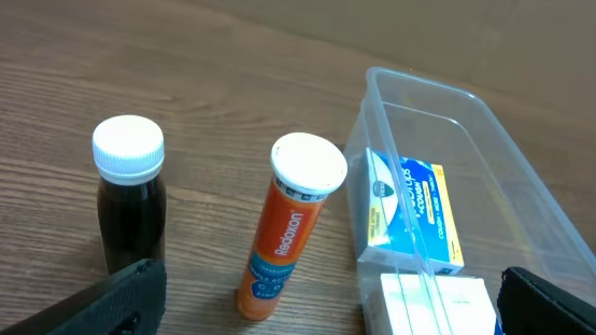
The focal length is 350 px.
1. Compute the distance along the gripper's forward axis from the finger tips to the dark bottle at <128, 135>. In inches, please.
3.0 in ahead.
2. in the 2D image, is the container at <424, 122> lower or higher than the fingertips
The container at <424, 122> is higher in the 2D image.
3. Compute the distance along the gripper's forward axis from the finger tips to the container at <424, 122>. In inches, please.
10.8 in ahead.
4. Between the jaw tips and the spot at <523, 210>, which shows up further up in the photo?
The spot at <523, 210> is further up in the photo.
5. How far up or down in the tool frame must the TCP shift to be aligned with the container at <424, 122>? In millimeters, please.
The up/down move of the end effector in its own frame that lines it up with the container at <424, 122> is 57 mm down.
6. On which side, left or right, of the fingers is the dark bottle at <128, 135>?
I'd say left.
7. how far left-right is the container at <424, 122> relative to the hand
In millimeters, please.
For the container at <424, 122>: 97 mm to the right.
